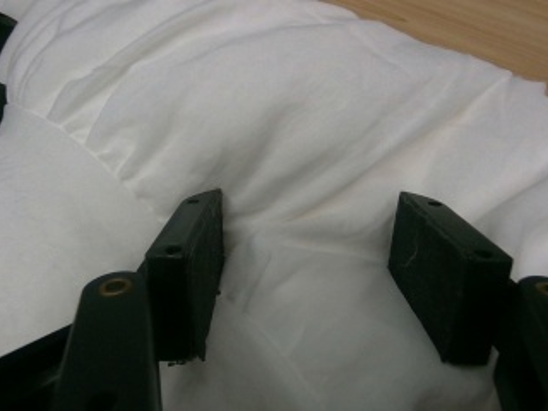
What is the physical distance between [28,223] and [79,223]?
0.019 meters

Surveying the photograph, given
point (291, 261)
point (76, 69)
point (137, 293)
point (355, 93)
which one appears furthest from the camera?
point (76, 69)

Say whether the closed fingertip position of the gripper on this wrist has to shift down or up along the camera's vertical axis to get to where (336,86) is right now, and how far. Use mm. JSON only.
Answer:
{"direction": "up", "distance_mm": 50}

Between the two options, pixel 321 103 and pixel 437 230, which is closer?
pixel 437 230

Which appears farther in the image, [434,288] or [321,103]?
[321,103]

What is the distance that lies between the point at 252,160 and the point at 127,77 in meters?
0.082

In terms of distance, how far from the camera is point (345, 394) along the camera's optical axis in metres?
0.083

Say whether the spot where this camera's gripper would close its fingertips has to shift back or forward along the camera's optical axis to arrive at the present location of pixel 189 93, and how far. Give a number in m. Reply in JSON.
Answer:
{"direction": "forward", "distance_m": 0.038}

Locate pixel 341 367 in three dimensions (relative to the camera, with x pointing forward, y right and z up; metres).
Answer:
(0.086, 0.016, -0.038)

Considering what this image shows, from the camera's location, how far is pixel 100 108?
162 millimetres

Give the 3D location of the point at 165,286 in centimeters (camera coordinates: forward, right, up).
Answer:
(7.2, -2.1, -1.6)

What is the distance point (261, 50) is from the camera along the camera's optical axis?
0.516ft

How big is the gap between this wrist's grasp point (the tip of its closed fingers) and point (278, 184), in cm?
1.6

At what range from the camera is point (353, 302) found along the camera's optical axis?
0.093m

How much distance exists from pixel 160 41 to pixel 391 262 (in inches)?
5.55

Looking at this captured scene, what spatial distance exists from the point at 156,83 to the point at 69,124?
4.4cm

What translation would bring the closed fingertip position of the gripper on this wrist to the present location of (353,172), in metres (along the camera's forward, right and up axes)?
(0.003, 0.016, 0.017)

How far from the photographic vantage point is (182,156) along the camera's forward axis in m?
0.136

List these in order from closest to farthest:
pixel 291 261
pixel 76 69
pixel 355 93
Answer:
1. pixel 291 261
2. pixel 355 93
3. pixel 76 69

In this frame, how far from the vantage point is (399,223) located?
0.096 metres

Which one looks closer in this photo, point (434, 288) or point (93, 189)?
point (434, 288)

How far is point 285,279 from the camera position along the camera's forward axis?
0.098 m

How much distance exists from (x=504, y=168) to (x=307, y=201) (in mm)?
61

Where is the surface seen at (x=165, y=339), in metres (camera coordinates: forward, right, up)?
(0.074, -0.022, -0.027)

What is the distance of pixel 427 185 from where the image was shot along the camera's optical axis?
11.0 centimetres

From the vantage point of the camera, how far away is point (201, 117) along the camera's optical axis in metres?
0.141

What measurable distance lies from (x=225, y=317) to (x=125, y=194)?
6.8 cm
